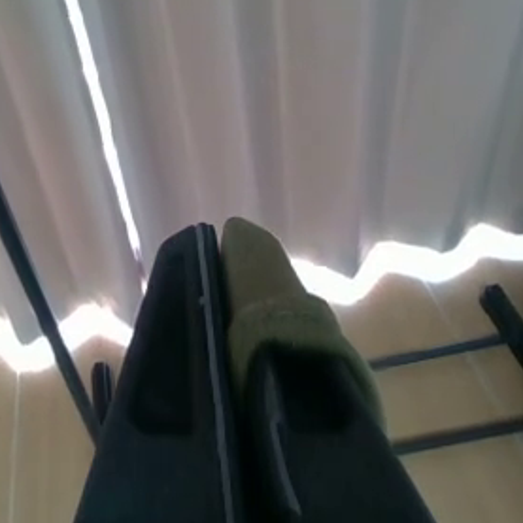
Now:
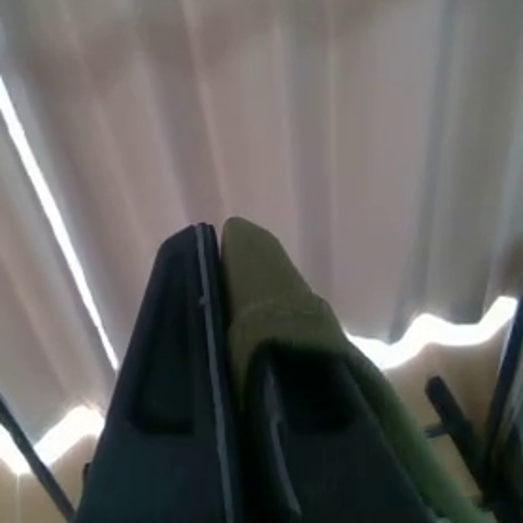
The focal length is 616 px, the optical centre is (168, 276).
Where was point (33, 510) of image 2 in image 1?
[32, 415]
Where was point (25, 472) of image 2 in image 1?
[26, 370]
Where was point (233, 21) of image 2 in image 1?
out of view
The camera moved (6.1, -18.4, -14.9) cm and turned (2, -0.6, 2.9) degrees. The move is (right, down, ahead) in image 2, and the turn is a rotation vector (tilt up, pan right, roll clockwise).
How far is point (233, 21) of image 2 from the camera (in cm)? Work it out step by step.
Same point in image 1: out of view, so can't triangulate
Depth: about 77.0 cm
